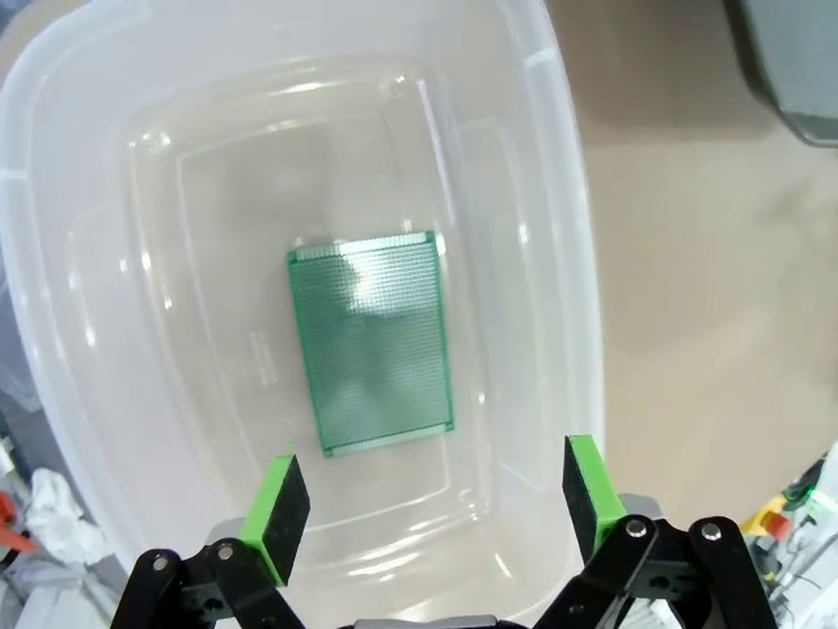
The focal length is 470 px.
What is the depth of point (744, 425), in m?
0.376
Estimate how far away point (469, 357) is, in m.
0.284
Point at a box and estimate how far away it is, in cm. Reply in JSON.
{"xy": [79, 434], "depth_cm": 14.7}
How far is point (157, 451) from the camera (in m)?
0.248
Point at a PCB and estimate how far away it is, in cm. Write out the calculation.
Position in the image: (373, 343)
Edge pixels: (360, 241), (391, 441)
Size in the image = sqrt((391 - 360)**2 + (441 - 241)**2) = 202 px
Actual size ~ 12.0 cm
Depth = focal length * actual size / size in the image = 470 * 12.0 / 202 = 27.9 cm
